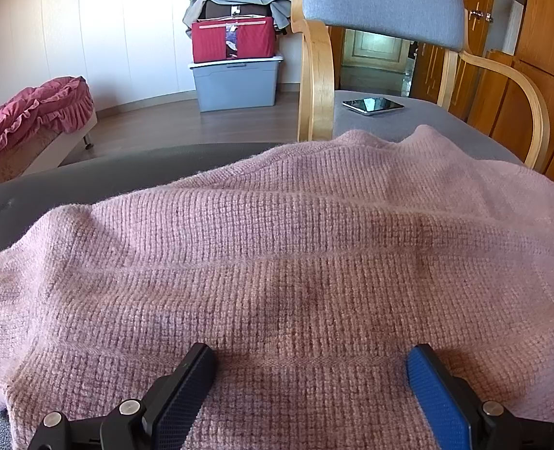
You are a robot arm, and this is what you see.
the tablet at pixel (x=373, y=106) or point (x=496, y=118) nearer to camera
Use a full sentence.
Of the tablet at pixel (x=373, y=106) and point (x=496, y=118), nearest the camera position is the tablet at pixel (x=373, y=106).

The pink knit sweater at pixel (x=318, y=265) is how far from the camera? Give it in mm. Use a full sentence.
The z-distance from the camera to the pink knit sweater at pixel (x=318, y=265) is 137 millimetres.

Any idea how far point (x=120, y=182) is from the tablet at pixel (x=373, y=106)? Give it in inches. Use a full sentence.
The distance separating point (x=120, y=182) and the tablet at pixel (x=373, y=106) is roughly 22.6 inches.

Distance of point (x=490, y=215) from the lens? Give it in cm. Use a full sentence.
Point (x=490, y=215) has a depth from the camera of 17.2 centimetres.

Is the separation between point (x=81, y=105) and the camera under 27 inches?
No

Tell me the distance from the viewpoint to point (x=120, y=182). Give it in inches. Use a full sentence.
The z-distance from the camera to point (x=120, y=182) is 9.5 inches.

